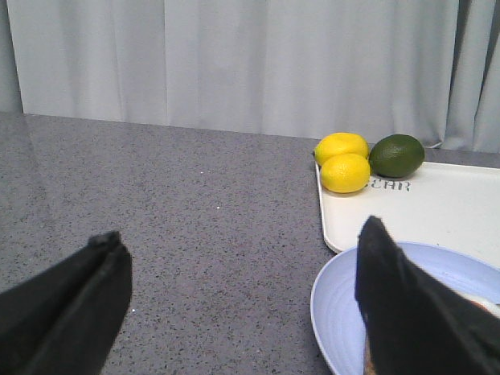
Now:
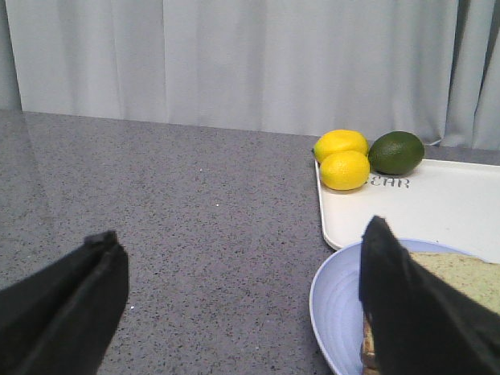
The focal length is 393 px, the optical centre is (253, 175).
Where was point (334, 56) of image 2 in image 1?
[335, 59]
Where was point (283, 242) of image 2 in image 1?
[284, 245]
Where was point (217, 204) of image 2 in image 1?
[218, 207]
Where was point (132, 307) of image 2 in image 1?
[133, 309]
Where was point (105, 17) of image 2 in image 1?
[107, 20]
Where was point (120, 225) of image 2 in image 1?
[122, 228]
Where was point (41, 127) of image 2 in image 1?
[42, 129]
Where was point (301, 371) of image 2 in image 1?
[301, 374]
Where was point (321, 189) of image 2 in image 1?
[321, 192]
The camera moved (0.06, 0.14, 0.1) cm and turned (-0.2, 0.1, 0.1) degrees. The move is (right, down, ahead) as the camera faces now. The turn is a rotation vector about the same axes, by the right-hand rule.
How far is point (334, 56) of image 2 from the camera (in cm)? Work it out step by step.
Same point in image 1: (335, 59)
Lens distortion: small
With the camera's turn undone = (335, 59) rotated by (0.2, -0.1, -0.1) degrees = (334, 57)
Shift in y = 57 - 56 = 1 px, too small to triangulate
Depth ≈ 69.7 cm
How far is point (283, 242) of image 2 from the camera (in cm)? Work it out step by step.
Same point in image 1: (284, 245)
Lens distortion: small
With the camera's turn undone = (284, 245) rotated by (0.2, -0.1, -0.1) degrees = (283, 244)
Shift in y = 244 - 242 = 2 px, too small to triangulate
Depth ≈ 46.0 cm
